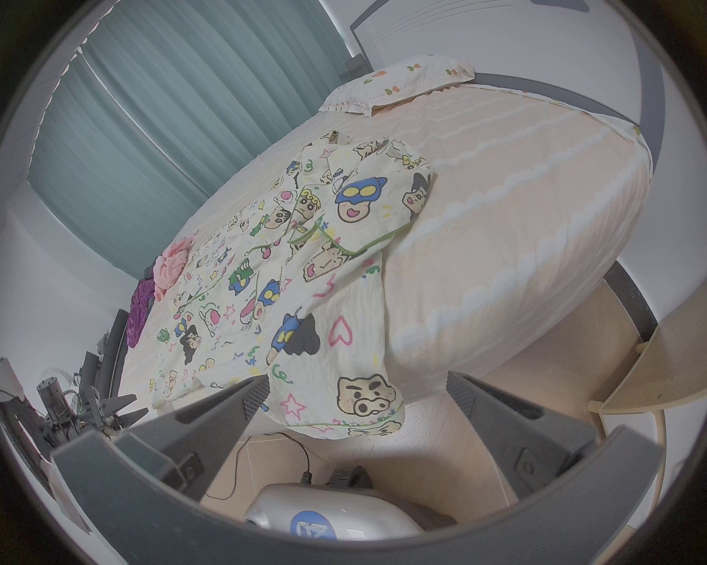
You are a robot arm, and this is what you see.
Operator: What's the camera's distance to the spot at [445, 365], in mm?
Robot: 151 millimeters.
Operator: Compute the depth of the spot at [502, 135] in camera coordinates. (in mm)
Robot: 187 millimeters.
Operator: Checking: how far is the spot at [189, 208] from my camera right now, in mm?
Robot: 1344 millimeters.
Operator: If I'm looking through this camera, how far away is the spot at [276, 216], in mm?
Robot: 290 millimeters.
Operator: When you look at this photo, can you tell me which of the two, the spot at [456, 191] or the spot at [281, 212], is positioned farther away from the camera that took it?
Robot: The spot at [281, 212].
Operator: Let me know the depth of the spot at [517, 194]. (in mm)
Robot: 141 millimeters.
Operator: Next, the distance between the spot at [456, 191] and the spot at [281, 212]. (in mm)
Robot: 260 millimeters.
